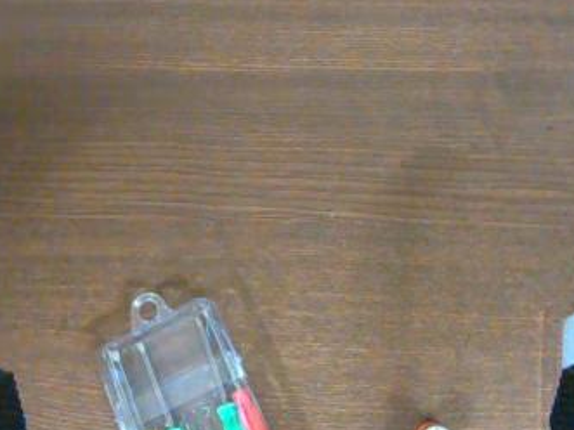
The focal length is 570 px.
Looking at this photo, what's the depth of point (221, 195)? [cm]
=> 35.4 cm
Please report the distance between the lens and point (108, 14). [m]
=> 0.408 m
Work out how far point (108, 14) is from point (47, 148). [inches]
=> 4.3 in
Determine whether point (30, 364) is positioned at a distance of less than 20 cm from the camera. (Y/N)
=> N
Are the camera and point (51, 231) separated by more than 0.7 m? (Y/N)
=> N
